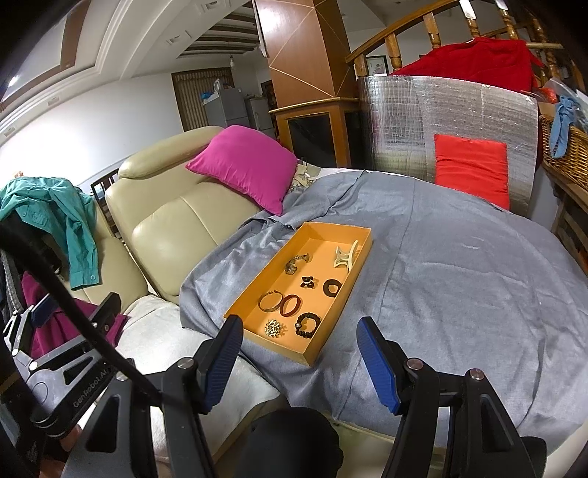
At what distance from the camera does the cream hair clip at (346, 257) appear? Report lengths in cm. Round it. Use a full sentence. The cream hair clip at (346, 257) sits 55 centimetres from the camera.
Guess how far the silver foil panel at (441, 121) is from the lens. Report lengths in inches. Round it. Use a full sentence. From where the picture was taken, the silver foil panel at (441, 121) is about 32 inches away.
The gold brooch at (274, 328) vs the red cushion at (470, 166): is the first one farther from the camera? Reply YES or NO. NO.
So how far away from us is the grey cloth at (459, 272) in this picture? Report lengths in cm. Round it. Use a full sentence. In camera coordinates, the grey cloth at (459, 272) has a depth of 45 centimetres.
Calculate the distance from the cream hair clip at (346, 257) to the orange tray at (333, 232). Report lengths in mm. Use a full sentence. The real-world distance between the cream hair clip at (346, 257) and the orange tray at (333, 232) is approximately 109 millimetres.
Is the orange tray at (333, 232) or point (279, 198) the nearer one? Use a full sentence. Looking at the orange tray at (333, 232) and point (279, 198), what sits nearer the lens is the orange tray at (333, 232).
